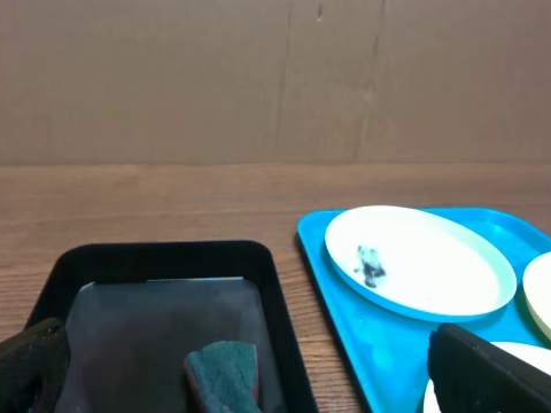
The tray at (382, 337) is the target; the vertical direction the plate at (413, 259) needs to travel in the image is down.
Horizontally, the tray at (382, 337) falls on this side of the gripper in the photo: right
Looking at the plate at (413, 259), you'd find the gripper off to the left in this shot.
